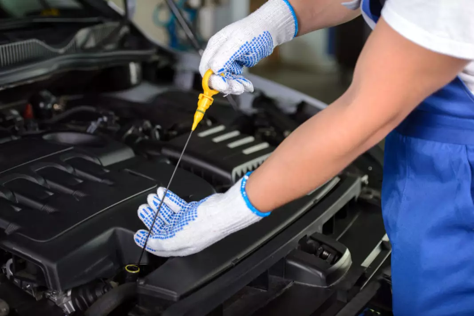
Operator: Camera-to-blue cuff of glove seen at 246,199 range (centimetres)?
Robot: 110.0
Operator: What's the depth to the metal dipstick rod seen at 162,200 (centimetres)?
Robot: 123.3
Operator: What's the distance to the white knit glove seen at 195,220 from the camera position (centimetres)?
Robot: 116.4
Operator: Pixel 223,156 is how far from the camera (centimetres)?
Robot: 146.4
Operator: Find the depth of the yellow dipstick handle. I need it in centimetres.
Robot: 122.6
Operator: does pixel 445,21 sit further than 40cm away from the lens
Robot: Yep.
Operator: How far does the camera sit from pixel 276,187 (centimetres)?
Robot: 106.1
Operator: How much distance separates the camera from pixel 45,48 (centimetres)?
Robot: 159.8
